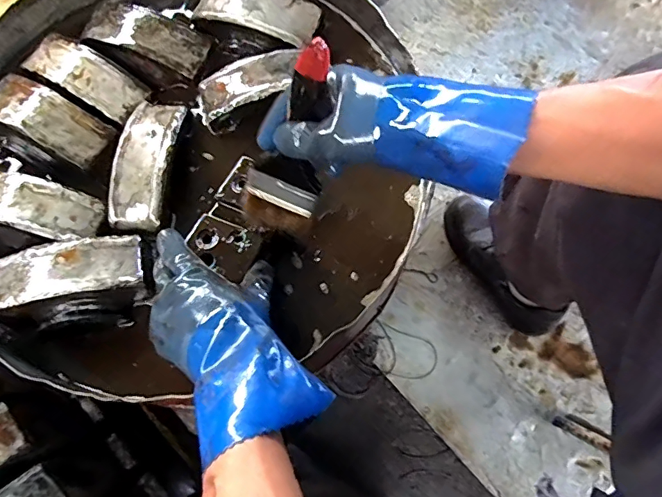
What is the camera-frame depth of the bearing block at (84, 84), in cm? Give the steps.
Edge pixels: (38, 47), (137, 105)
Physical size across the line of sight ≈ 13.9 cm
Size in the image = sqrt((137 - 38)^2 + (105 - 47)^2) = 115 px
Focal length ≈ 480 px
Distance = focal length * physical size / size in the image = 480 * 13.9 / 115 = 58.0 cm
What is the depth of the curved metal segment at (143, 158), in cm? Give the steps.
Edge pixels: (158, 104), (127, 230)
Physical size across the line of sight ≈ 14.5 cm
Size in the image = sqrt((158 - 127)^2 + (230 - 104)^2) = 130 px
Distance = focal length * physical size / size in the image = 480 * 14.5 / 130 = 53.5 cm
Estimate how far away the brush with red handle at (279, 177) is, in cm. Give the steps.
Edge pixels: (323, 38), (264, 228)
Physical size across the line of sight ≈ 17.5 cm
Size in the image = sqrt((323 - 264)^2 + (228 - 38)^2) = 199 px
Distance = focal length * physical size / size in the image = 480 * 17.5 / 199 = 42.2 cm
